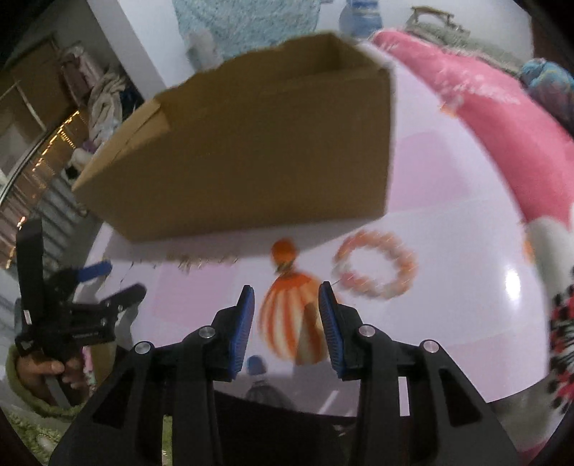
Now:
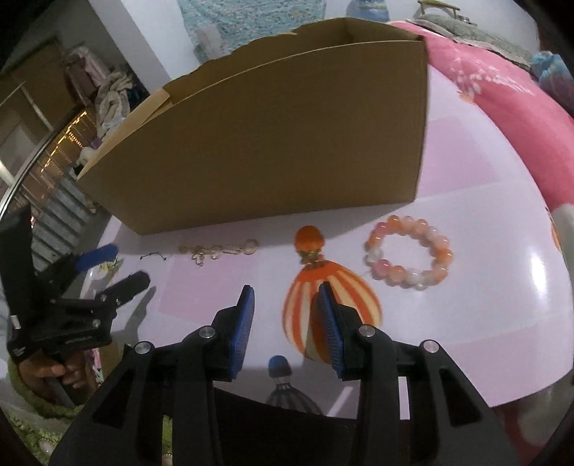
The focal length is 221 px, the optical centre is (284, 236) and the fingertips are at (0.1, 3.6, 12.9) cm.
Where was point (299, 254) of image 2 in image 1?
[275, 265]
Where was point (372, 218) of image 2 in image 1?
[343, 233]
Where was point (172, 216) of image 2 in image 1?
[161, 226]
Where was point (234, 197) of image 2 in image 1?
[216, 212]
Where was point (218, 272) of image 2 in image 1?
[203, 280]
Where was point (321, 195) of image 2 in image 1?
[295, 211]
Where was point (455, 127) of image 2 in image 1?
[432, 141]
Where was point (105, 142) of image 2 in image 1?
[100, 150]
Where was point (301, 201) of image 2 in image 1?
[277, 216]
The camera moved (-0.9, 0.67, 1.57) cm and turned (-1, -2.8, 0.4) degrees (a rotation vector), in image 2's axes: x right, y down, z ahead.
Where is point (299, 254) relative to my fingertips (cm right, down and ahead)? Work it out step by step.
Same point in image 1: (275, 265)
Lens distortion: small
Without the rotation = (275, 265) rotated by (1, 2.8, -0.4) degrees = (286, 261)
Shift in x = 286 − 299 = -13 px
Pixels from centre = 286 − 284 = 2 px
Depth = (focal length × move right − pixels from centre × move ahead) / shift = (221 × (-0.9) − 2 × 1.57) / (-13) = (-198.9 − 3.14) / (-13) = -202.04 / (-13) = 15.5 cm
Right of the camera = (x − centre x) × depth / focal length = (299 − 284) × 15.5 / 221 = 1.1 cm
Down from the camera = (y − centre y) × depth / focal length = (254 − 236) × 15.5 / 221 = 1.3 cm
From the fingertips = (right, down, depth) − fingertips = (1.1, 1.3, 15.5) − (0.1, 3.6, 12.9) = (1.0, -2.3, 2.6) cm
Between the fingers? no
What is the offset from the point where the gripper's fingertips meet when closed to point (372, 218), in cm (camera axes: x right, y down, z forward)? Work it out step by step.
Same point in image 1: (343, 233)
Lens distortion: too large to triangulate
Depth by eye ≈ 14.6 cm
Right of the camera ≈ 6.2 cm
Down from the camera ≈ -1.2 cm
From the fingertips = (right, down, depth) − fingertips = (6.2, -1.2, 14.6) − (0.1, 3.6, 12.9) = (6.1, -4.8, 1.7) cm
Between the fingers? no
